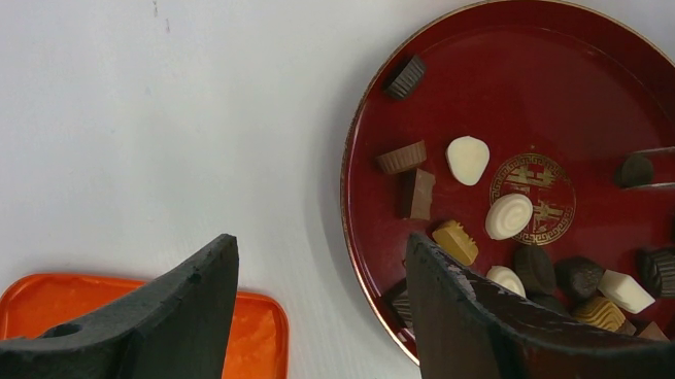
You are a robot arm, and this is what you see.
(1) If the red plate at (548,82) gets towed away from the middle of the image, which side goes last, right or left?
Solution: left
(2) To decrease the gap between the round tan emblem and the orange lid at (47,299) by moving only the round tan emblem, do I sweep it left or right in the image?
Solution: left
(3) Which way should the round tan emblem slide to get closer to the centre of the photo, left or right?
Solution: left
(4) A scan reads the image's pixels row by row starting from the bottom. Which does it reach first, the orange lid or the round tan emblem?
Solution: the orange lid
